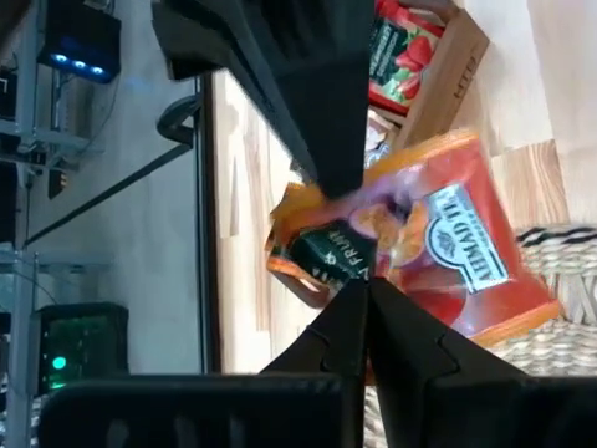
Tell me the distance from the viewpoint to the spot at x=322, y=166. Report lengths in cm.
10.4 centimetres

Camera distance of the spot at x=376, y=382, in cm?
9.0 centimetres

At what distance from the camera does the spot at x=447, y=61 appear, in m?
0.275 metres

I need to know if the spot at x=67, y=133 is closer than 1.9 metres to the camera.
no

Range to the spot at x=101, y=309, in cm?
265.2 centimetres

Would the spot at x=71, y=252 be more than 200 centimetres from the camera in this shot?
yes

